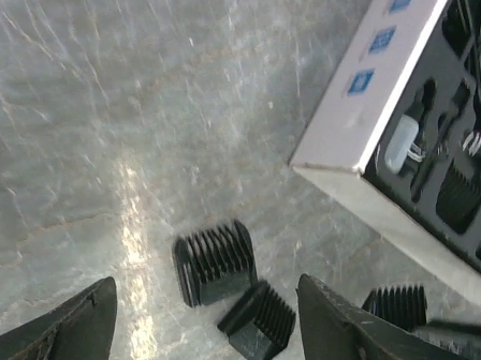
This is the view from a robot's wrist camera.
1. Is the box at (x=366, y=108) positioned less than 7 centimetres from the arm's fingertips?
no
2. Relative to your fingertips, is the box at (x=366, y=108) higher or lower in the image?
higher
